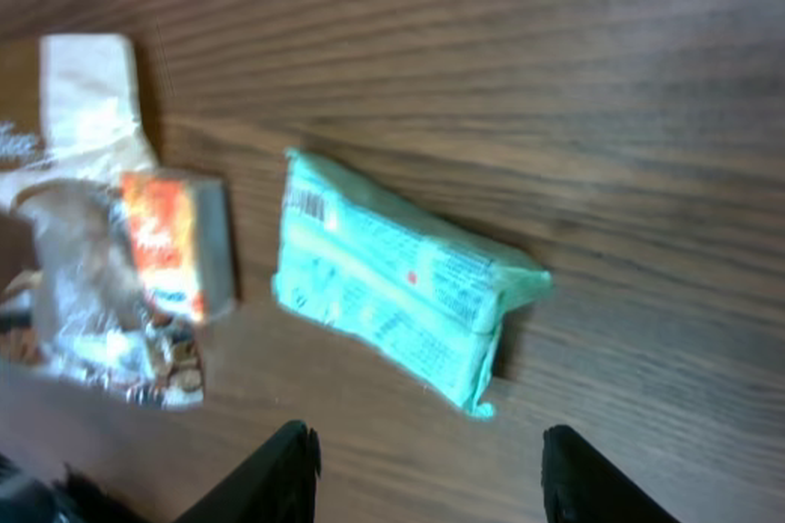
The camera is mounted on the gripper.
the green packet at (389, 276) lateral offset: Left: 20 mm.
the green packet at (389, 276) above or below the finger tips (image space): Above.
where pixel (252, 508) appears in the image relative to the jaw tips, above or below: Below.
